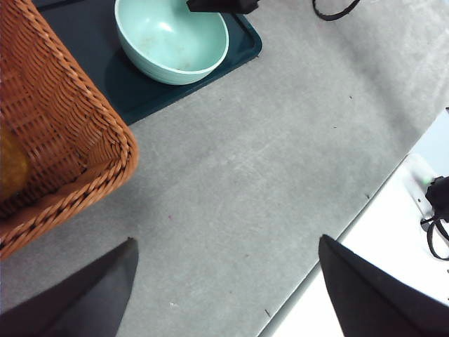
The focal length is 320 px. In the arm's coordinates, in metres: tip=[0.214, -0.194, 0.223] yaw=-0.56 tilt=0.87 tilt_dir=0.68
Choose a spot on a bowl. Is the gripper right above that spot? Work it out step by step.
Bowl: pixel (177, 45)
Going straight down, the gripper lands at: (154, 291)
Offset right in the picture ~ -0.003 m
Offset up in the picture ~ 0.276 m
Picture right, in the arm's axes = (cos(yaw), sin(yaw)) = (cos(-0.56), sin(-0.56)) = (0.847, -0.531)
Picture up, in the arm's axes = (-sin(yaw), cos(yaw)) = (0.531, 0.847)
Move = offset right * picture right + offset up * picture up = -0.003 * (0.847, -0.531) + 0.276 * (0.531, 0.847) = (0.144, 0.235) m
Goal = tip + move = (0.214, -0.194) + (0.144, 0.235) = (0.358, 0.041) m
Length of the move = sqrt(0.144**2 + 0.235**2) = 0.276 m
Lined up (within 0.02 m)? 0.276 >= 0.02, so no
